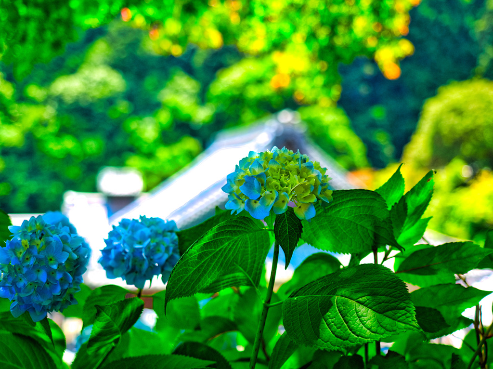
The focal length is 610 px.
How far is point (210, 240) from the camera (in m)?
0.735
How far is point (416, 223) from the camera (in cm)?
89.7
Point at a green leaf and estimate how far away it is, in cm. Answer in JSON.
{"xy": [349, 308], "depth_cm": 67.8}
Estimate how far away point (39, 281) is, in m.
0.798
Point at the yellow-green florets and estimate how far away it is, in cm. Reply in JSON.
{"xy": [276, 184], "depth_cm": 74.5}
